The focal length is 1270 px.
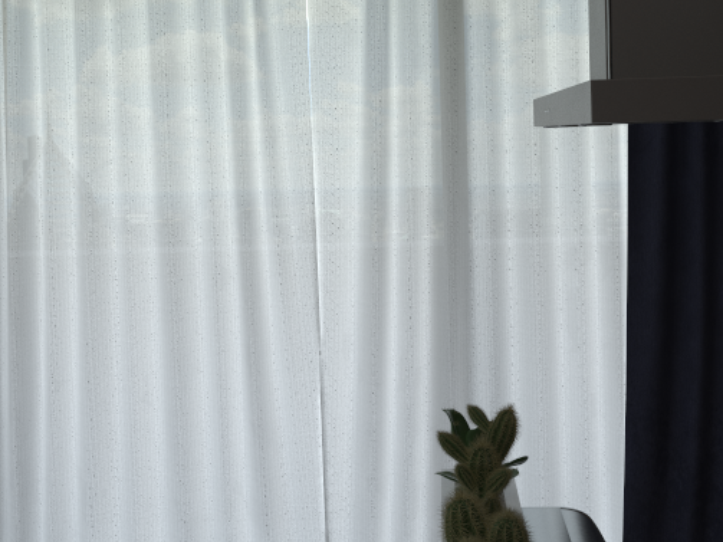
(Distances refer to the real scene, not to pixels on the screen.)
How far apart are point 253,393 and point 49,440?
2.18 ft

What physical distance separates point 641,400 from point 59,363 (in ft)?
5.83

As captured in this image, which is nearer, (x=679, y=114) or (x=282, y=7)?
(x=679, y=114)

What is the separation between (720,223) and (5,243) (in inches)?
85.9

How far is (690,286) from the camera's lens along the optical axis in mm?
3747

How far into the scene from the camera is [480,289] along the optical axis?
385 cm

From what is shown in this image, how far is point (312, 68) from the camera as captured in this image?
3807mm

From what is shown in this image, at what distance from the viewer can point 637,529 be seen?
384cm

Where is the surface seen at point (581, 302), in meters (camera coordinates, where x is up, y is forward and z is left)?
(-0.09, 3.81, -0.66)

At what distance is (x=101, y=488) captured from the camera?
396 cm

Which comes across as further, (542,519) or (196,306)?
(196,306)

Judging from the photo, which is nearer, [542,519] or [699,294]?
[542,519]

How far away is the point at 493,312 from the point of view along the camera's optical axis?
3.84 meters

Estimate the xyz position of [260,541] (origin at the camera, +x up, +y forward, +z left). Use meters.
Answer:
(-0.83, 3.95, 0.31)

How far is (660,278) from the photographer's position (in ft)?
12.2

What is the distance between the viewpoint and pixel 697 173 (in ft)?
12.1

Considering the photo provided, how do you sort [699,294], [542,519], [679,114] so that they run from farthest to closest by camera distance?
[699,294] > [542,519] > [679,114]

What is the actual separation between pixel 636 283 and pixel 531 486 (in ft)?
2.28

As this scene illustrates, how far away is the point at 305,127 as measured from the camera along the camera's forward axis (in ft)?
12.5

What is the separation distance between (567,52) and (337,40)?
2.25 feet

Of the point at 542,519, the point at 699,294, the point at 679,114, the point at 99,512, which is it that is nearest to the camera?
the point at 679,114

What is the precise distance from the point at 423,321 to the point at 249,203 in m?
0.64

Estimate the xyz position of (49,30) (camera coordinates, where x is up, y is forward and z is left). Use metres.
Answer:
(0.73, 3.83, 0.95)
